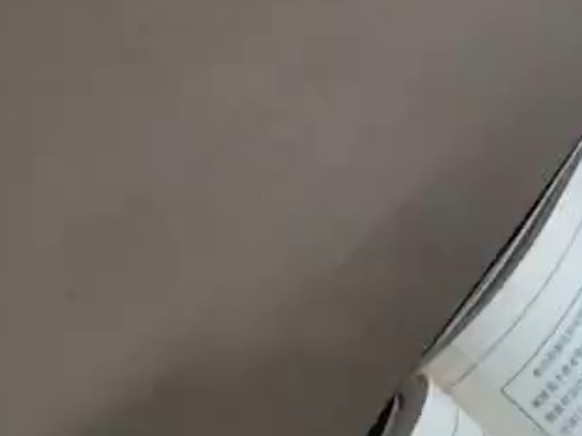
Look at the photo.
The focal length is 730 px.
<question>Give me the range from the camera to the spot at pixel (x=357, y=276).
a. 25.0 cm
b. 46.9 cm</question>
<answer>a.</answer>
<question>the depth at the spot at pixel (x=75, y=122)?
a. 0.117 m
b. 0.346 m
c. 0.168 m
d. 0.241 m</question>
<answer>d.</answer>
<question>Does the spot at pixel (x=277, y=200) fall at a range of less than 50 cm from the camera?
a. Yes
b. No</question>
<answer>a.</answer>
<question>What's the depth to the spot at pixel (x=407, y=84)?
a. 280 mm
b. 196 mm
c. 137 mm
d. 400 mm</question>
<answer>a.</answer>
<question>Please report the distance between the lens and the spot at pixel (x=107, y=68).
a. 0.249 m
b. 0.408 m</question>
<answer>a.</answer>
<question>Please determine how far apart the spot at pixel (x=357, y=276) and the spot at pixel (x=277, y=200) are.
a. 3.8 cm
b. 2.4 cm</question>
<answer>a.</answer>
